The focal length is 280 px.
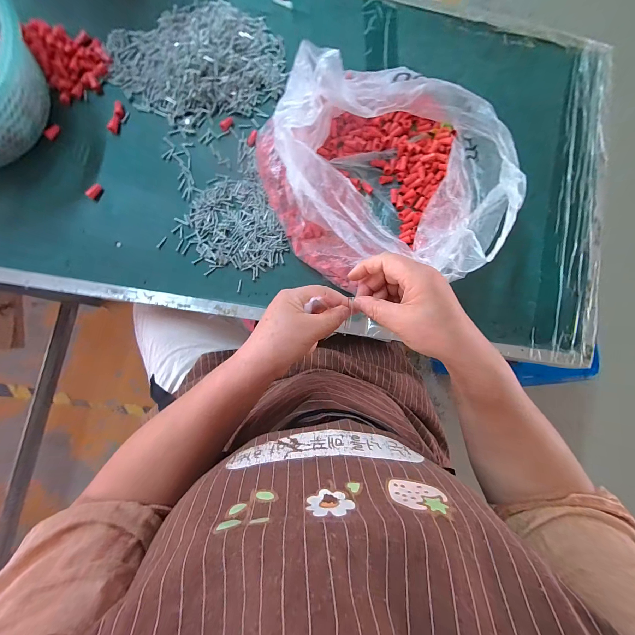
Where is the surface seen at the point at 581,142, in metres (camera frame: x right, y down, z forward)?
(0.482, -0.320, 0.512)

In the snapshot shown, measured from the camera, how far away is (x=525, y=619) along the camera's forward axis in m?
0.142

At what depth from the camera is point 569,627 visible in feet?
0.456

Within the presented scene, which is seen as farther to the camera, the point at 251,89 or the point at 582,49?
the point at 582,49

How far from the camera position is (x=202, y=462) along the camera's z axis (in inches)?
11.19

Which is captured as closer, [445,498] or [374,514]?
[374,514]

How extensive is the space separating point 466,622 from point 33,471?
1393 millimetres

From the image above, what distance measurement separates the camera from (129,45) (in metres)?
0.441

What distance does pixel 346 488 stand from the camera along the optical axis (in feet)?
0.659

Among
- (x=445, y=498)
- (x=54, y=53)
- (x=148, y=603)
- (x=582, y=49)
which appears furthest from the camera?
(x=582, y=49)

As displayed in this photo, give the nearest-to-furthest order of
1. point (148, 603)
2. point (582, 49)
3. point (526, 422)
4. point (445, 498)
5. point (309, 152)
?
point (148, 603) → point (445, 498) → point (526, 422) → point (309, 152) → point (582, 49)

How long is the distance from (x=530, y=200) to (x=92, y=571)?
70.6 cm

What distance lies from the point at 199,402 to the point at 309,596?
0.183 metres

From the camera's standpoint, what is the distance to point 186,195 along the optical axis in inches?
17.21

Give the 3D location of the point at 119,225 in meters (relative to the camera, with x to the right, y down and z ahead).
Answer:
(-0.305, -0.141, 0.432)

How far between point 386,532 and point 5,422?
2.167 m

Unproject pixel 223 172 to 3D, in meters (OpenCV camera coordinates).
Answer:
(-0.150, -0.231, 0.445)

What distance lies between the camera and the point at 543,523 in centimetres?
23.8

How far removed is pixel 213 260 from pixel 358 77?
36.5 cm

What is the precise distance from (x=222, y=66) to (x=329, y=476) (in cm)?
57.7

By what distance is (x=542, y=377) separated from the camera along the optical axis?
93.7 cm

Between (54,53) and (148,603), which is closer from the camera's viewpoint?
(148,603)

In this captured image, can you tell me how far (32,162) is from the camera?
0.423 m
